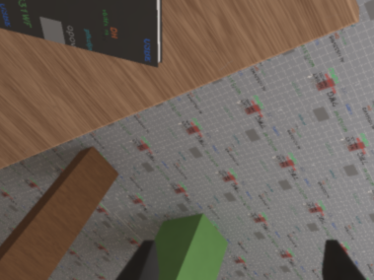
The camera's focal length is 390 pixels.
[request] Compute the depth of the point at 123,190 in camera coordinates. Give it in m.
[reply] 2.18
[request] Of the point at 83,235 and the point at 174,73, which is a longer way from the camera?
[reply] point at 83,235
[request] What's the z-distance of the point at 187,134 from the camera in m?
[reply] 1.74
[request] How far is the point at 123,190 away from the point at 264,40 in m?
[reply] 1.94
[request] Do you think the point at 208,235 or the point at 39,52 is closer to the camera?
[reply] point at 39,52
[request] Give the depth of the point at 264,40 relative to the camera. Give it in m.
[reply] 0.31
